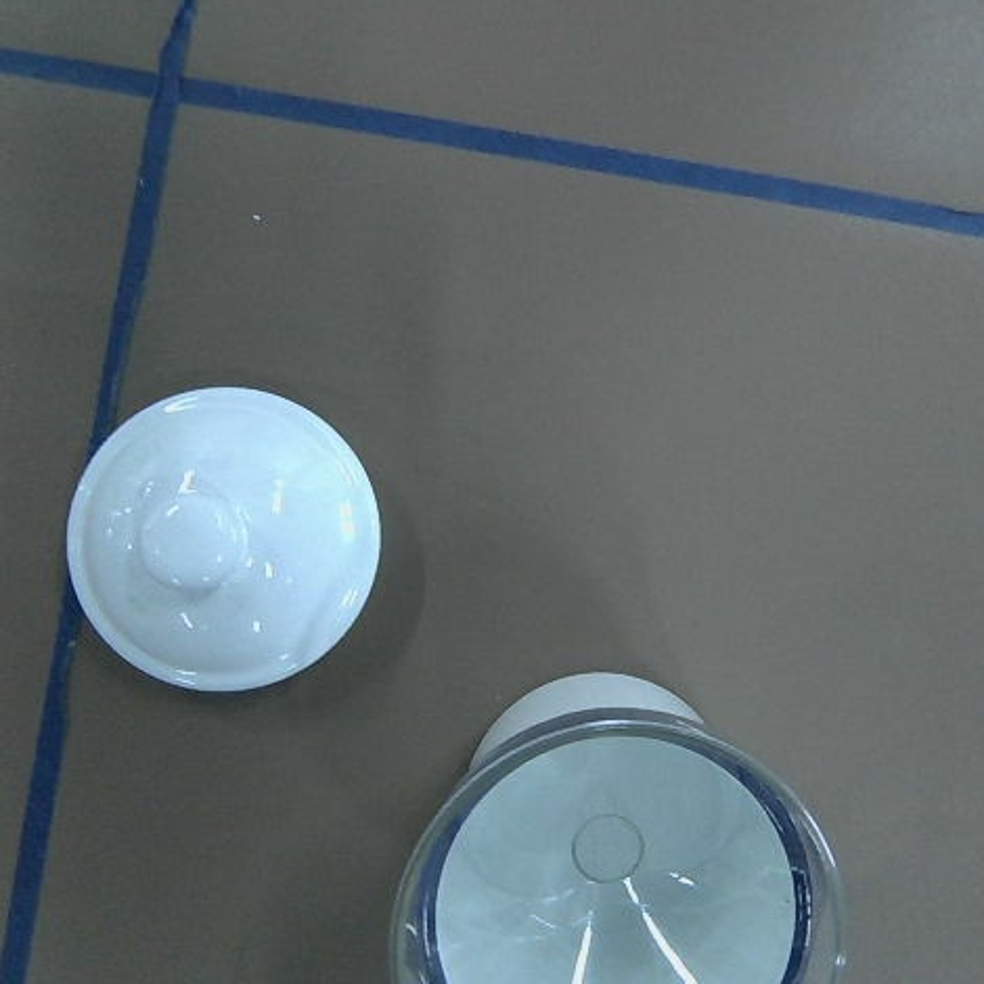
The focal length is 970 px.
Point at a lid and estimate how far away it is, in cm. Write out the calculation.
Location: (222, 522)
Opposite edges: (114, 648), (332, 430)
Apparent span = √((332 − 114)² + (648 − 430)²) = 308 px
True span ≈ 10.5 cm
Distance = focal length × true span / apparent span = 970 × 10.5 / 308 = 33.1 cm
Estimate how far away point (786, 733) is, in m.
0.36
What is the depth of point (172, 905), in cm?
34.9
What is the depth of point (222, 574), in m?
0.34
